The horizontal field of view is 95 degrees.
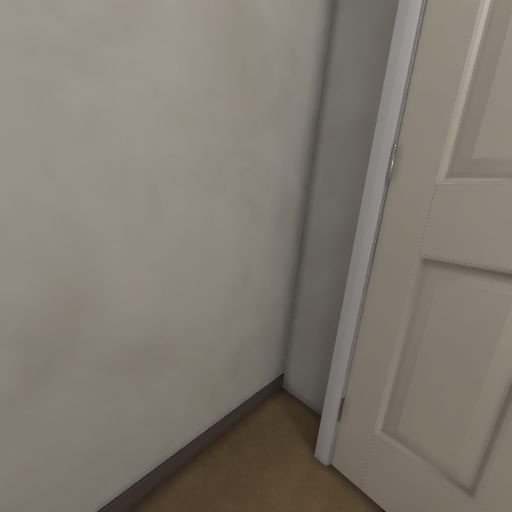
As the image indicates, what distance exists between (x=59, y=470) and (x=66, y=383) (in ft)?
0.71

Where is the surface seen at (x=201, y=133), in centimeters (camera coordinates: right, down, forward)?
(-14.0, -31.5, 59.8)

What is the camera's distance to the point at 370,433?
74.0 centimetres

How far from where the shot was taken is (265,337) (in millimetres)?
1010

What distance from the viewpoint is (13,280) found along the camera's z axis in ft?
1.33

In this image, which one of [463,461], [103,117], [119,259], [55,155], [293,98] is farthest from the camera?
[293,98]

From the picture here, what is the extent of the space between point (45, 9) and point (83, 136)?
17.9 centimetres

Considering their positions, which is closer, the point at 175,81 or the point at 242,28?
the point at 175,81

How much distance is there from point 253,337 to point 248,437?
0.39 meters

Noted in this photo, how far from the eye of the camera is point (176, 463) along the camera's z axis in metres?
0.77

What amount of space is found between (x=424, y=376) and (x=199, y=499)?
0.77 m

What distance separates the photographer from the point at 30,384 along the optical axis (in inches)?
17.91

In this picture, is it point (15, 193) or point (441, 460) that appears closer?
point (15, 193)

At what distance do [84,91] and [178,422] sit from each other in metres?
0.90

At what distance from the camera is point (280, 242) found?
0.94m

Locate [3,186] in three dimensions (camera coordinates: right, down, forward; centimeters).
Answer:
(-40.7, -11.2, 37.5)

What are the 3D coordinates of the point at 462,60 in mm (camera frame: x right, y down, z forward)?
(462, -437, 520)

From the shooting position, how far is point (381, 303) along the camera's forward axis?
683 mm

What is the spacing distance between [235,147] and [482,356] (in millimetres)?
822

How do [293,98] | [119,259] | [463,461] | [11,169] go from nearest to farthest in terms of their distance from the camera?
[11,169], [119,259], [463,461], [293,98]

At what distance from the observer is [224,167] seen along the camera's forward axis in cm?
67.1

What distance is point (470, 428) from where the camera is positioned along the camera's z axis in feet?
1.88

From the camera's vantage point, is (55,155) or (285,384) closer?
(55,155)
